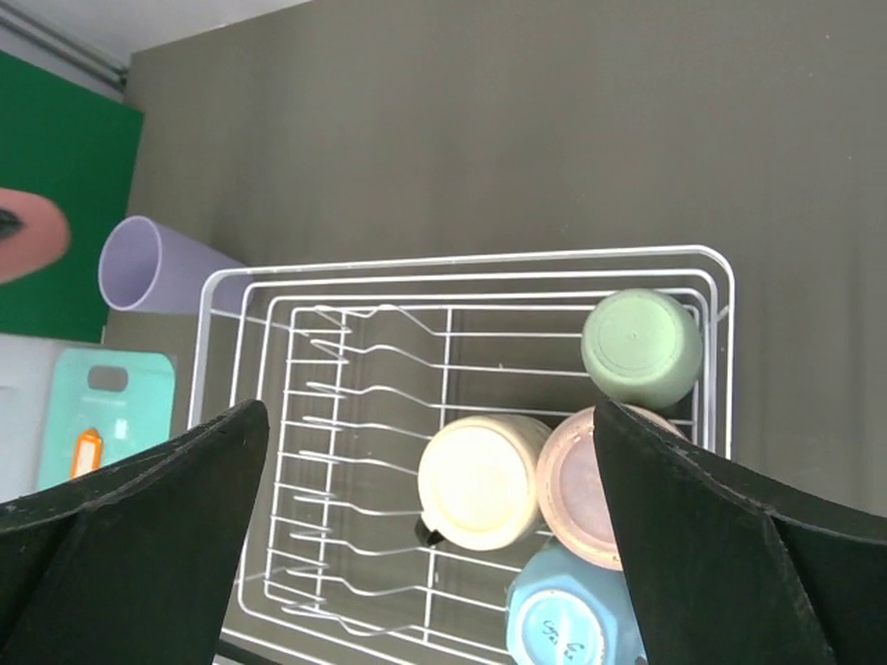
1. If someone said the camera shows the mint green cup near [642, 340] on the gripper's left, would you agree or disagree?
disagree
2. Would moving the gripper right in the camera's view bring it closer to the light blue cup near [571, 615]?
yes
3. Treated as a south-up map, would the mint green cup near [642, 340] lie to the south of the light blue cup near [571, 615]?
yes
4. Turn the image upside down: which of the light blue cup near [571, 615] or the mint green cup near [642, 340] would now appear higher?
the light blue cup
